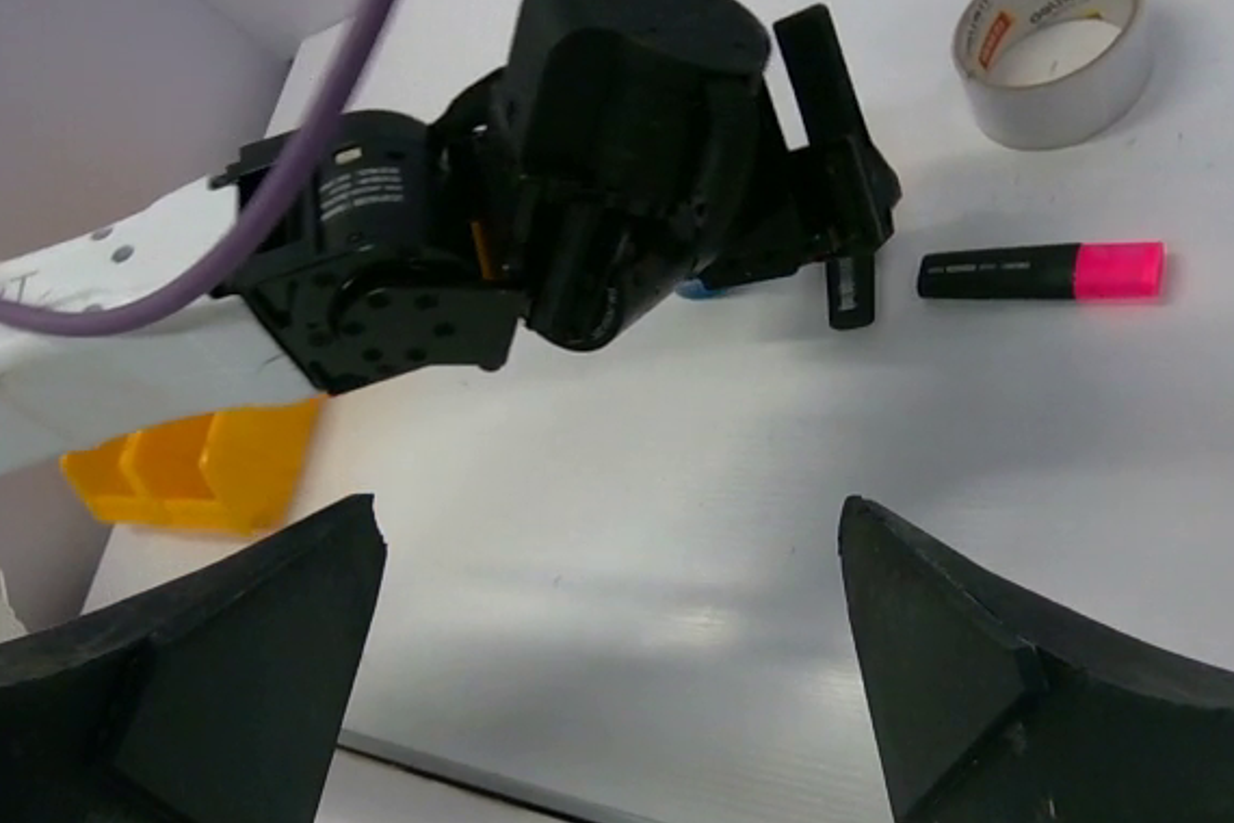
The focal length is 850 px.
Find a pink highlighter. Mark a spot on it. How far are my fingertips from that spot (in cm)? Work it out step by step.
Where the fingertips would meet: pixel (606, 519), depth: about 14.9 cm
Pink highlighter: pixel (1085, 273), depth: about 37.4 cm
Forward = object depth - fingertip depth = 37.4 - 14.9 = 22.5 cm
Right of the fingertips: about 20.3 cm
Down from the fingertips: about -7.9 cm
Straight-line distance = sqrt(forward^2 + right^2 + down^2) = sqrt(22.5^2 + 20.3^2 + (-7.9)^2) = 31.3 cm
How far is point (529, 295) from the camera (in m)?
0.27
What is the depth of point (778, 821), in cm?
37.5
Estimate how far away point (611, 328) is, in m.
0.29
